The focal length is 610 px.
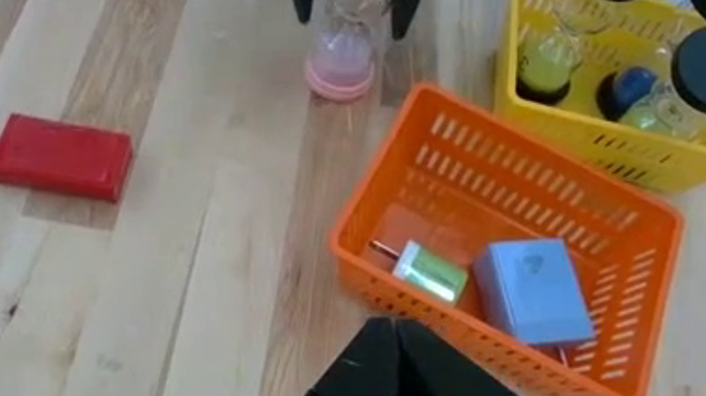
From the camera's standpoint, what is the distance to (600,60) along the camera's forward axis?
42.1cm

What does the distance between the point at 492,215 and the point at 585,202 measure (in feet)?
0.17

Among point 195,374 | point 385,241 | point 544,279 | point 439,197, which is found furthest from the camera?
point 439,197

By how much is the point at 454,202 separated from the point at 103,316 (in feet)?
0.66

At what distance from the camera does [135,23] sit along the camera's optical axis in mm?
377

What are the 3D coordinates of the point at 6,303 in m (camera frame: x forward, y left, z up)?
(0.279, 0.164, -0.050)

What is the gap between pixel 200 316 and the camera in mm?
295

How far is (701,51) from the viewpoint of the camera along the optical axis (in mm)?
302

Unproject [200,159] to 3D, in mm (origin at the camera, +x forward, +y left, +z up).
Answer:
(339, 85, 21)

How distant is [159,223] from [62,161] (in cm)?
5.6

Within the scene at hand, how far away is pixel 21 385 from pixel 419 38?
0.31m

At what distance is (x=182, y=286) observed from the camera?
30.0cm

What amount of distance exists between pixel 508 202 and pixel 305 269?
12.4cm

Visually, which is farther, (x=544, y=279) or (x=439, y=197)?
(x=439, y=197)

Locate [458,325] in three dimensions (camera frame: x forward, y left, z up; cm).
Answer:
(27.2, -4.7, -5.8)

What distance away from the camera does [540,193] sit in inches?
13.37

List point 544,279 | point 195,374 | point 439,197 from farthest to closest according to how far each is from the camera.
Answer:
point 439,197 → point 544,279 → point 195,374

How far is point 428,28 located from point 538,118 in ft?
0.41

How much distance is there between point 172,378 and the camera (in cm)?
27.7

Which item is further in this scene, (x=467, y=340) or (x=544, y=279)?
(x=544, y=279)

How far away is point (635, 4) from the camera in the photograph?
0.39 m

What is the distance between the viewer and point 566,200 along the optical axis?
0.34 m

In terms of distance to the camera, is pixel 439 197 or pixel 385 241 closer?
pixel 385 241
